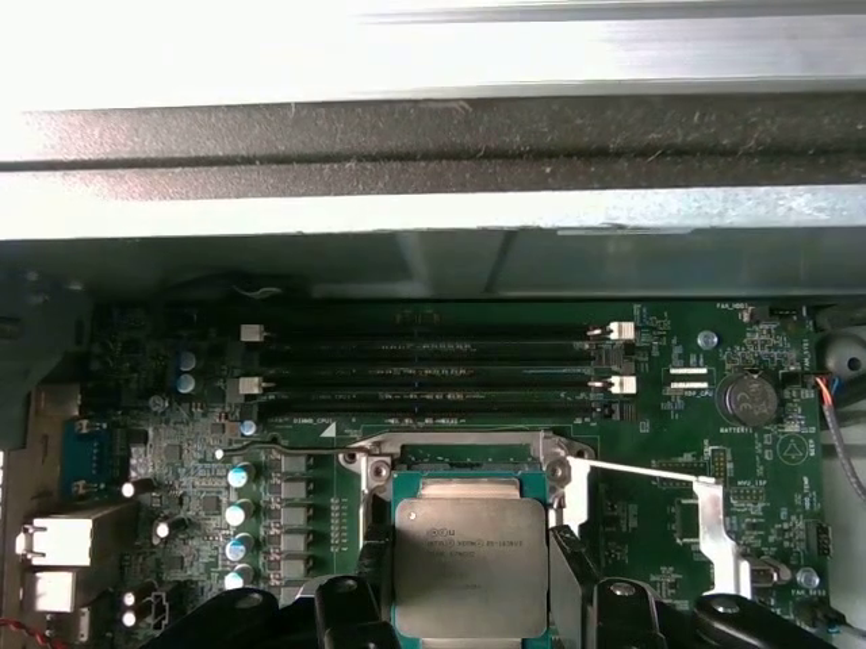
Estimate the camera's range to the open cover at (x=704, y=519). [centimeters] About 16.4 centimeters.
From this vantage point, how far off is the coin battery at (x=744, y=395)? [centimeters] Roughly 21.0 centimeters.
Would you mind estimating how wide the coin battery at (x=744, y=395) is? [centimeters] Looks like 2.4 centimeters.
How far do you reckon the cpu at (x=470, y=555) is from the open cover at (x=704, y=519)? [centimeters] About 7.6 centimeters.
